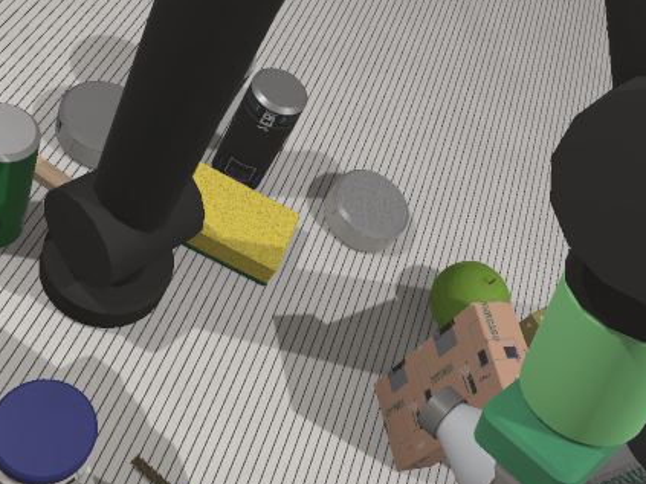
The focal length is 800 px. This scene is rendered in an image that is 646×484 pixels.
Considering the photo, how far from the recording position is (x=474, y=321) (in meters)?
0.608

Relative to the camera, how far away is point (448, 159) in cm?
94.3

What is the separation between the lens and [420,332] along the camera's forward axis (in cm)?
79.7

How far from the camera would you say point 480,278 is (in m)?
0.766

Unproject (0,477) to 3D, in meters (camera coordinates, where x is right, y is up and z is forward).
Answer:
(-0.186, -0.136, 0.460)

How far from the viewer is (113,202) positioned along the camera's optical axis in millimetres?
556

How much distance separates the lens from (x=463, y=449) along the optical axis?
1.462 feet

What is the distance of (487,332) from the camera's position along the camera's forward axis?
599 millimetres

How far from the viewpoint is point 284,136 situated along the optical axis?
28.64 inches

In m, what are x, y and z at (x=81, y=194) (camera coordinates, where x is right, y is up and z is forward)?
(-0.173, 0.034, 0.567)

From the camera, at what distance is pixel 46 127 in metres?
0.744

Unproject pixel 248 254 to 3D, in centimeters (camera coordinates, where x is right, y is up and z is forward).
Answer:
(-6.8, -1.1, 72.0)
